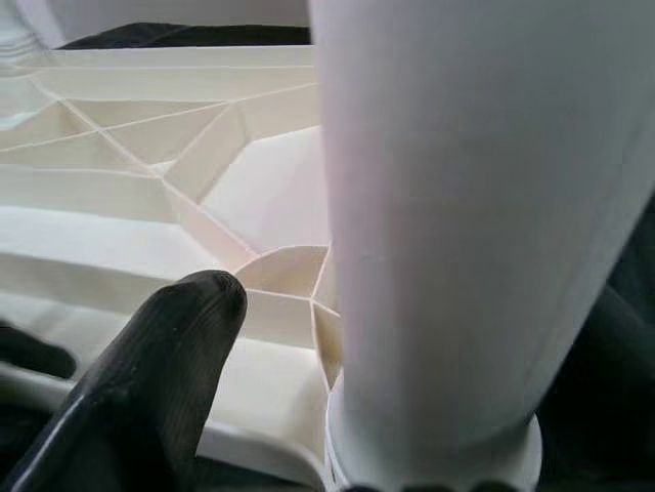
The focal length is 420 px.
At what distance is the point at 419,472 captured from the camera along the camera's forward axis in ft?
0.22

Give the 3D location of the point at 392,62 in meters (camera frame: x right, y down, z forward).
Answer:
(0.006, -0.018, 0.040)

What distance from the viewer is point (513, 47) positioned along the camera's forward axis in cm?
3.6

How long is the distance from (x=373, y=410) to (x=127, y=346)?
39mm

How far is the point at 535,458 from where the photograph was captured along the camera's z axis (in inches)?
2.73

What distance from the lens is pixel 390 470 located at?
0.07 meters

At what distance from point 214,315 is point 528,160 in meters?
0.06

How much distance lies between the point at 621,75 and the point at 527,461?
0.06 metres

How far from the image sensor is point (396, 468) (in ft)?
0.22

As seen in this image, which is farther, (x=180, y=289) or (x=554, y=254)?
(x=180, y=289)

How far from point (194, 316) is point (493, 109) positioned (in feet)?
0.19

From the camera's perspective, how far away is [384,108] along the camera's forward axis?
1.70 inches

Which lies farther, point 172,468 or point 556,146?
point 172,468

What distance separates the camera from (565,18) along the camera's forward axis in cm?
3.5

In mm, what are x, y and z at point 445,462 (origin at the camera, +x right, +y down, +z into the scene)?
(18, 34, 64)

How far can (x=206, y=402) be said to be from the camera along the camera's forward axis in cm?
7.2

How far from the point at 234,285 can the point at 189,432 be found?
0.104ft

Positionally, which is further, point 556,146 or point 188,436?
point 188,436

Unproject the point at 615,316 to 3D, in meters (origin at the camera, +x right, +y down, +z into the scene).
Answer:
(0.043, 0.011, 0.062)

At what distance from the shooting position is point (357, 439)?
71 mm
